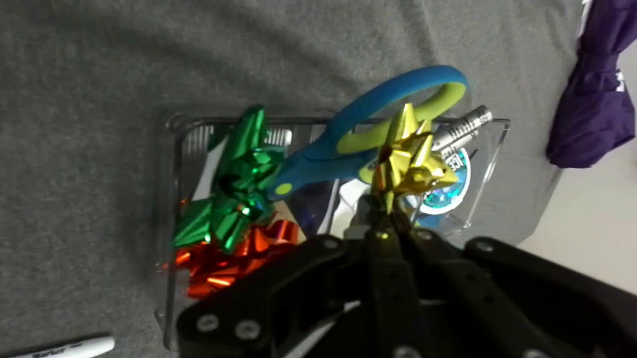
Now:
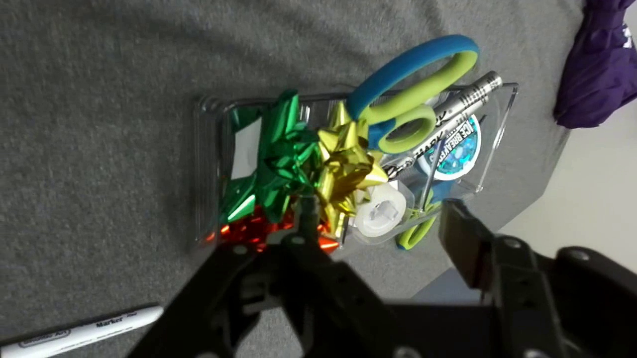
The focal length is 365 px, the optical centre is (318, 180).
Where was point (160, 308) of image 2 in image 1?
[111, 339]
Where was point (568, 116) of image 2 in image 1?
[560, 155]
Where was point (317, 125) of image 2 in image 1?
[297, 149]
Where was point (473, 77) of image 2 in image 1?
[464, 111]
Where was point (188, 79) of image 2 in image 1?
[158, 93]
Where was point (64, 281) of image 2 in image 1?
[0, 305]
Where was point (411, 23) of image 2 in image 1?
[402, 52]
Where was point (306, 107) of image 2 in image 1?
[287, 130]
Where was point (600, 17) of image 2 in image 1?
[594, 60]
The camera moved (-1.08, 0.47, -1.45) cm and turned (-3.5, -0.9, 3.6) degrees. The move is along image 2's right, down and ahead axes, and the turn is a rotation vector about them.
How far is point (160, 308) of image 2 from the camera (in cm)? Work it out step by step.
Same point in image 1: (111, 339)
Lens distortion: small
Corrected for the turn = (111, 339) rotated by (3.5, 0.9, -3.6) degrees = (133, 324)
Disparity in x = 133 - 160 = -27 px
Pixels from centre = 133 - 318 = -185 px
Depth = (focal length · move right - pixels from centre · move ahead) / disparity = (365 · (-1.08) - (-185) · (-1.45)) / (-27) = (-394.2 - 268.25) / (-27) = -662.45 / (-27) = 24.5 cm
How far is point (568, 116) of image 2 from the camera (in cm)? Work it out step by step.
Same point in image 1: (560, 155)
Lens distortion: small
Corrected for the turn = (560, 155) rotated by (3.5, 0.9, -3.6) degrees = (567, 116)
Disparity in x = 567 - 568 = -1 px, too small to triangulate
Estimated depth ≈ 62.9 cm
